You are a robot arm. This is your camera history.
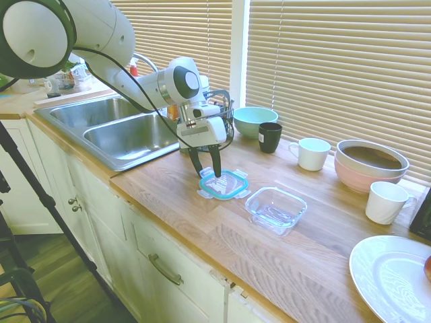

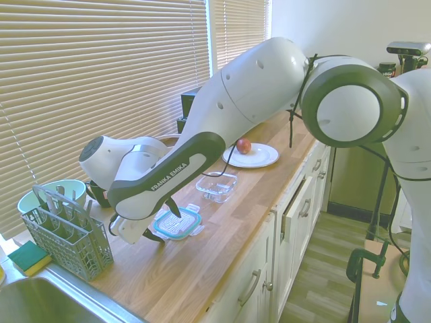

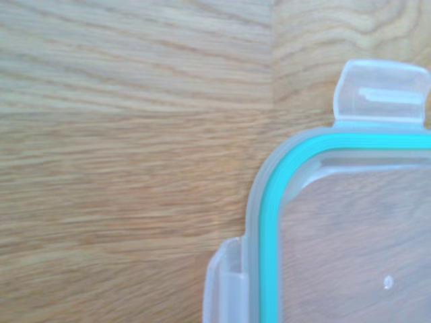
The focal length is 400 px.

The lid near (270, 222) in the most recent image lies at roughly 14.7 cm from the camera.
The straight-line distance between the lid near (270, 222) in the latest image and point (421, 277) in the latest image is 9.3 cm.
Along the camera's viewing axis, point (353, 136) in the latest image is 16.3 cm out.
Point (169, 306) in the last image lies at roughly 13.9 cm from the camera.
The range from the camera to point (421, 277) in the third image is 19.0 cm.
